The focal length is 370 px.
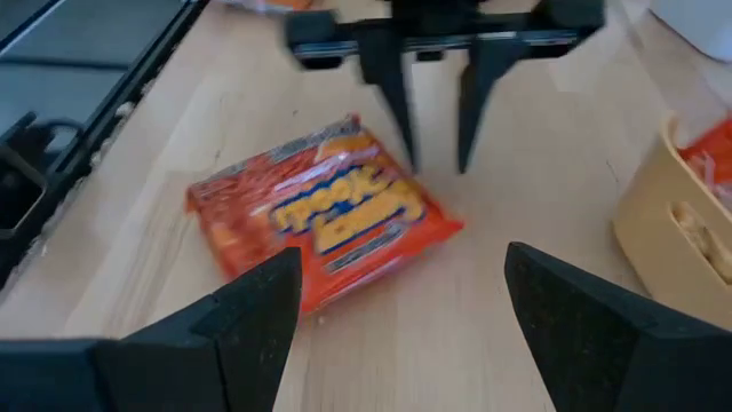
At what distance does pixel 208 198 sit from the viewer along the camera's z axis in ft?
0.735

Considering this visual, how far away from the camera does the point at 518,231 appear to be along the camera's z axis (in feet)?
0.817

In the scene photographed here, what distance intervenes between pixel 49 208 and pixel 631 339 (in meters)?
0.326

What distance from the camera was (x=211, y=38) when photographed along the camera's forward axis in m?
0.390

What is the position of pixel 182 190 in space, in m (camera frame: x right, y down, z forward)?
(-0.132, -0.011, 0.270)

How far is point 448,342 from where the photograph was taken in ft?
0.677

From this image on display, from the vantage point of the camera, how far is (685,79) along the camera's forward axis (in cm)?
34.7

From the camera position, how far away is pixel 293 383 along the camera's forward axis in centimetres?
19.4

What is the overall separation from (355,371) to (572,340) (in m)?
0.144

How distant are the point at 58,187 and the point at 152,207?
6.9cm

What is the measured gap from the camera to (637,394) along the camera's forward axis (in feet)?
0.199

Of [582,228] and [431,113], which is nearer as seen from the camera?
[582,228]

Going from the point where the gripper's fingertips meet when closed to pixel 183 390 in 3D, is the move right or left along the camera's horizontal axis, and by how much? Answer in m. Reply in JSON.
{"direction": "left", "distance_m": 0.036}

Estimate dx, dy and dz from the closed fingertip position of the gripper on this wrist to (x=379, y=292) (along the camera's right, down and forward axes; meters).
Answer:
(-0.002, 0.033, 0.115)

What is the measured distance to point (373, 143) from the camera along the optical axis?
0.250m

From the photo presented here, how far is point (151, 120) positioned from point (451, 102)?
0.846 ft

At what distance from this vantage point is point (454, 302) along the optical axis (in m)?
0.220

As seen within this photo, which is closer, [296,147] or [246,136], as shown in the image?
[296,147]

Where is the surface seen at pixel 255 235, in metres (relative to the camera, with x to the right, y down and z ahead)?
(-0.061, 0.016, 0.210)

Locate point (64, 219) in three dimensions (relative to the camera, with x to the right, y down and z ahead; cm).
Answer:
(-20.7, 0.9, 25.5)

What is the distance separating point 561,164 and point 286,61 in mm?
265

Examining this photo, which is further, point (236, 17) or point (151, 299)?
point (236, 17)

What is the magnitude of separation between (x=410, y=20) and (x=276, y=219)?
0.460 feet

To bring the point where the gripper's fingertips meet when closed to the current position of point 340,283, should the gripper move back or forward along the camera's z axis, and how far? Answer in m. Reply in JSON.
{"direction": "forward", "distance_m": 0.088}

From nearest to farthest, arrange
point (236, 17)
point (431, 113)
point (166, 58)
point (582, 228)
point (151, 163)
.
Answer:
point (582, 228), point (151, 163), point (431, 113), point (166, 58), point (236, 17)

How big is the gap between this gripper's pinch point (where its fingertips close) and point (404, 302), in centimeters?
11.8

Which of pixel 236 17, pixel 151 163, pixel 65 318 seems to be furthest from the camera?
pixel 236 17
